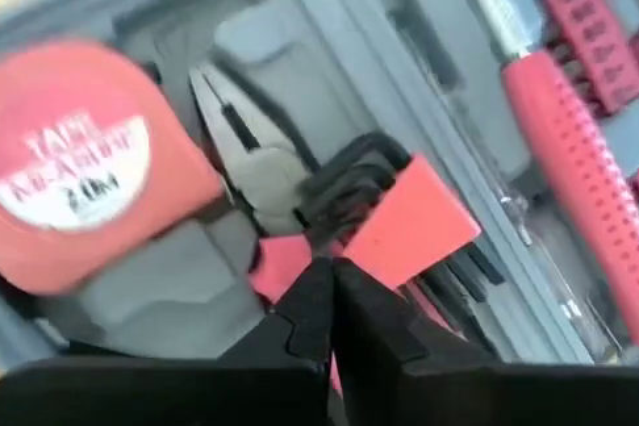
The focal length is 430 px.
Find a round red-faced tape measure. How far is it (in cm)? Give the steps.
Pixel: (74, 170)
Endpoints: (1, 59), (122, 253)
Apparent size = sqrt((122 - 1)^2 + (253 - 59)^2) = 229 px
Actual size: about 5.4 cm
Distance = focal length * actual size / apparent size = 430 * 5.4 / 229 = 10.1 cm
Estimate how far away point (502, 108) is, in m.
0.145
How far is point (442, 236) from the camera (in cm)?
12.2
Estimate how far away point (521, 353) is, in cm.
14.1
